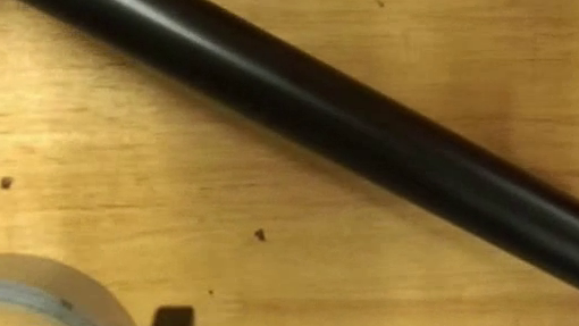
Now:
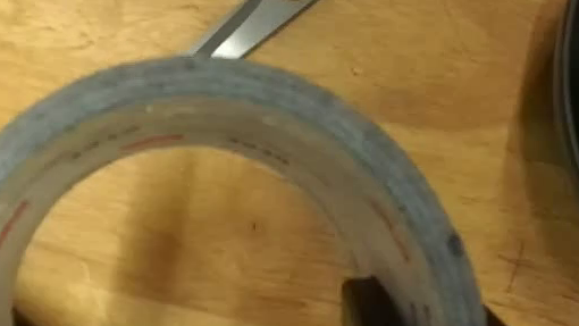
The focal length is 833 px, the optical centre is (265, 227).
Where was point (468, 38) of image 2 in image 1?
out of view
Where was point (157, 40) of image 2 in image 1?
out of view
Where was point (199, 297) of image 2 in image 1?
out of view
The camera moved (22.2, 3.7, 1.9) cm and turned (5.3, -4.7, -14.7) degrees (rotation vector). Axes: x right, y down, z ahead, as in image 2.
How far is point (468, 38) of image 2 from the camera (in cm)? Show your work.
Same point in image 1: out of view, so can't triangulate
Depth ≈ 28.9 cm
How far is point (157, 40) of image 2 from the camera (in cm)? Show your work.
Same point in image 1: out of view, so can't triangulate
Depth ≈ 28.8 cm
